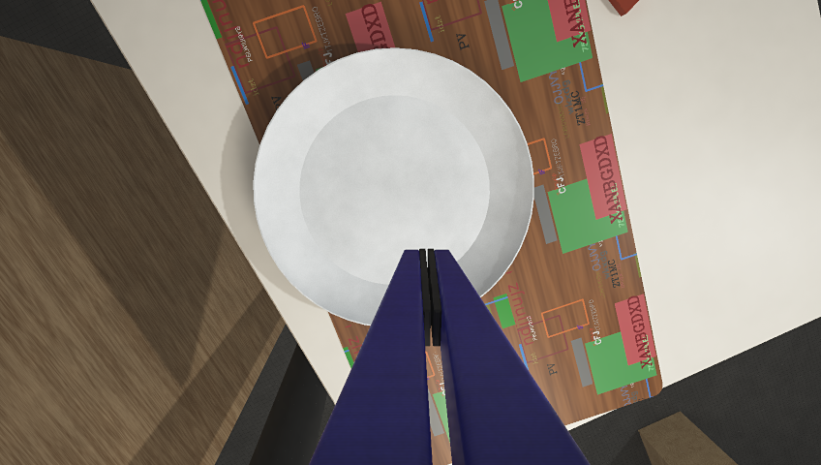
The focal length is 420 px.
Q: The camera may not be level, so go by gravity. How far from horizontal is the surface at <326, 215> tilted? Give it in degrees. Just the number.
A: 0
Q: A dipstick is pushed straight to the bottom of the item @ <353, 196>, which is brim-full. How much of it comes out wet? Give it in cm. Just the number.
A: 2
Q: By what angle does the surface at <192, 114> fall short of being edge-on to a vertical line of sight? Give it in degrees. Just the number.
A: 90
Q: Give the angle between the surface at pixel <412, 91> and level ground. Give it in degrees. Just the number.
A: 29
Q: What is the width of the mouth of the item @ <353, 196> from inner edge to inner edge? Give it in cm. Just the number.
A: 24
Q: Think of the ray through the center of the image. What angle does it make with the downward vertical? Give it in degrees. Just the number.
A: 14
